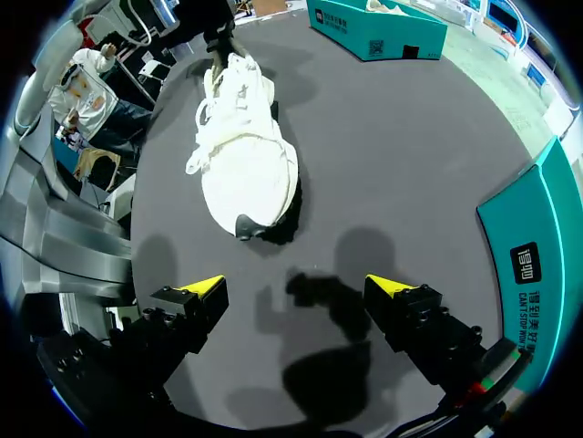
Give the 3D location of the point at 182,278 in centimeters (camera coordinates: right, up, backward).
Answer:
(-17.4, -10.6, -24.8)

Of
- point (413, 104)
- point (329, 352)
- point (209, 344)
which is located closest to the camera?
point (329, 352)

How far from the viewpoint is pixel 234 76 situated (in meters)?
0.187

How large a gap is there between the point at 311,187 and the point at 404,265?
6.25 inches

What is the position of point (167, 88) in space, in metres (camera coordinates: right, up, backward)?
(-0.487, 0.461, -0.501)

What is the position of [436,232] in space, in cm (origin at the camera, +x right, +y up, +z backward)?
(18.8, -3.0, -20.6)

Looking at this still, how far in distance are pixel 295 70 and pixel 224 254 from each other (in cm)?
41.0

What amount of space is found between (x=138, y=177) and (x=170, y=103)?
262 mm

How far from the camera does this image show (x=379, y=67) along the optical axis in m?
0.328

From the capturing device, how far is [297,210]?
0.252 m

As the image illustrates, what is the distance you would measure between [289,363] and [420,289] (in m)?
0.203

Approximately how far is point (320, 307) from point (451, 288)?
0.179 m

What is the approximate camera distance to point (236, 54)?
0.630 ft

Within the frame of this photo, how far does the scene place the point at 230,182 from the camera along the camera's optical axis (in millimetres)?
170

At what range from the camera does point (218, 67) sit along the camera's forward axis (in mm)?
200

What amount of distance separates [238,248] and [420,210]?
251 millimetres

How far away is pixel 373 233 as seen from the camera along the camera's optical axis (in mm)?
224

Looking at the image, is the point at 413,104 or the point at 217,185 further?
the point at 413,104

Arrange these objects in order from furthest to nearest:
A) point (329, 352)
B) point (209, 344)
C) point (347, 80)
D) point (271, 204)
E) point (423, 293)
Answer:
point (347, 80) → point (209, 344) → point (329, 352) → point (271, 204) → point (423, 293)

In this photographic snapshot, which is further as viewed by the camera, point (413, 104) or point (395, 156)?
point (413, 104)

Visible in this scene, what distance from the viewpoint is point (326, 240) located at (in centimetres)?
23.2

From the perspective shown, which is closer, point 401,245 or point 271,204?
point 271,204

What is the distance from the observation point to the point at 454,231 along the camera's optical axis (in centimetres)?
19.9
